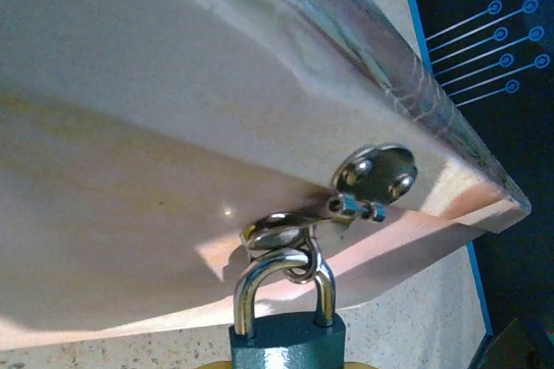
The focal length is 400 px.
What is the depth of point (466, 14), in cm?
56.8
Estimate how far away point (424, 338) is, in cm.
41.2
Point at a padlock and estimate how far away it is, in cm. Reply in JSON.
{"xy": [287, 355], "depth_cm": 7.8}
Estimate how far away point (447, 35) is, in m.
0.589
